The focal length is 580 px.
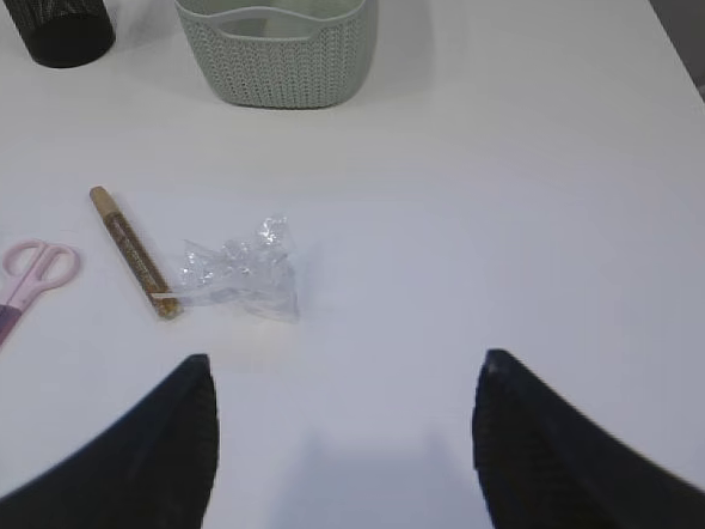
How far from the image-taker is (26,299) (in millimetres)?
386

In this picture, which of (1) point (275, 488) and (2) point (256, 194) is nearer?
(1) point (275, 488)

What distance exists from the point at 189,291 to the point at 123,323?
1.77 inches

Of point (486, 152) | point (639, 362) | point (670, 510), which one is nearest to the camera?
point (670, 510)

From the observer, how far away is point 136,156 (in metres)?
0.469

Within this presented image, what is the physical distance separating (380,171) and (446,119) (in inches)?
3.28

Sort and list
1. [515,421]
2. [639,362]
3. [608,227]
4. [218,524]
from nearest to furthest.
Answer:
[515,421]
[218,524]
[639,362]
[608,227]

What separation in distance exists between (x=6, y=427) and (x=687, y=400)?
0.394m

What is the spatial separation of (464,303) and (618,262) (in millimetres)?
113

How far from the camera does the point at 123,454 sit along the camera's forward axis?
0.082m

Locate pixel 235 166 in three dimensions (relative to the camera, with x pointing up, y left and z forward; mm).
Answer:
(77, 92, 461)

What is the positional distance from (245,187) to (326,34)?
128mm

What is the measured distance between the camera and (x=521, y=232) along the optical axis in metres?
0.421

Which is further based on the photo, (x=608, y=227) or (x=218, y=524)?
(x=608, y=227)

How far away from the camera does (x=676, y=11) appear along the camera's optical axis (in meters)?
0.716

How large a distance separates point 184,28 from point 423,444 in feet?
1.129

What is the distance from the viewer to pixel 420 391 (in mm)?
352

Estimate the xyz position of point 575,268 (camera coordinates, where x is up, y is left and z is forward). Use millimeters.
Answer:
(-3, -152, 403)

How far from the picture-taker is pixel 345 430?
0.339m

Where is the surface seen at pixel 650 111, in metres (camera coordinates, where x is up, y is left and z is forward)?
(0.128, -0.251, 0.495)

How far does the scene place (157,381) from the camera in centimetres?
35.7

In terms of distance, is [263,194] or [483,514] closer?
[483,514]

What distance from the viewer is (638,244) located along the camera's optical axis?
0.414m
